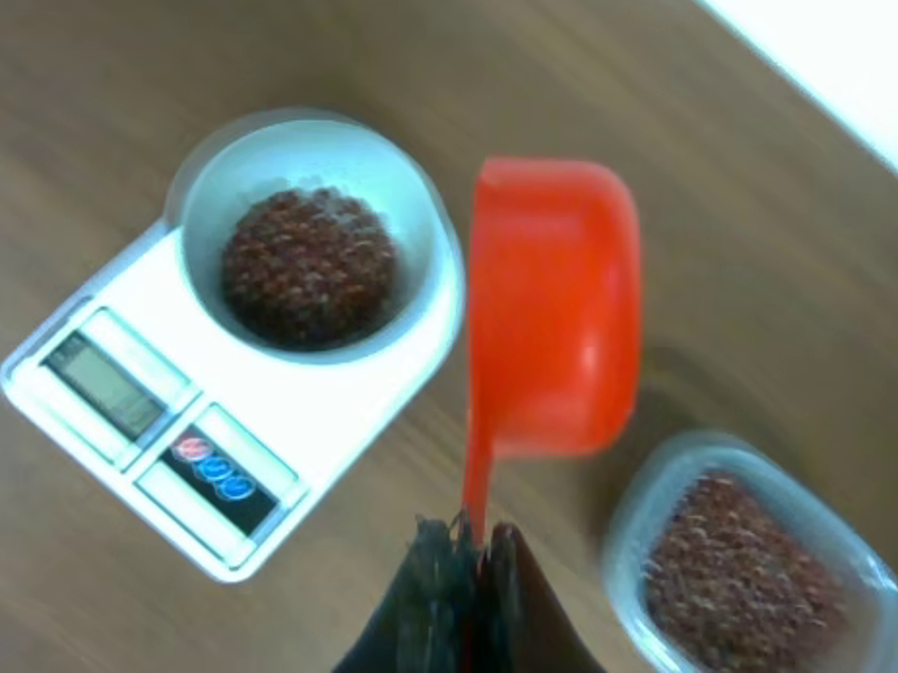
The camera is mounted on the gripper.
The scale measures 217 mm across.
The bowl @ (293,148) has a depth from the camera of 307 mm.
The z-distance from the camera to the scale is 319 mm.
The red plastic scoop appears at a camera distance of 113 mm.
